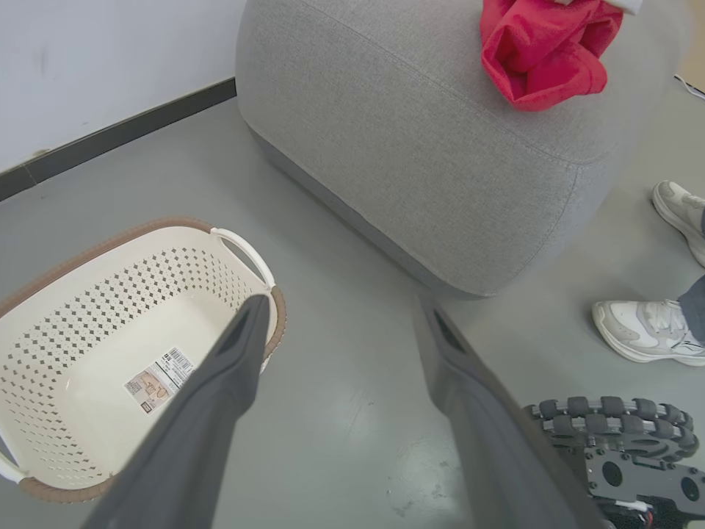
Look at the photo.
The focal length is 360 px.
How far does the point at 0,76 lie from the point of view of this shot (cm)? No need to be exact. It's about 48 cm away.
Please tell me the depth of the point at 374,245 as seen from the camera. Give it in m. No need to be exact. Depth: 0.67 m.
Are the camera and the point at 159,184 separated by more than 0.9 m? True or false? false
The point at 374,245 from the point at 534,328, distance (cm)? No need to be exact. approx 32 cm
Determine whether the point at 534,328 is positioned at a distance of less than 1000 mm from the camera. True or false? true
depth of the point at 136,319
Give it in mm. 511 mm from the camera.
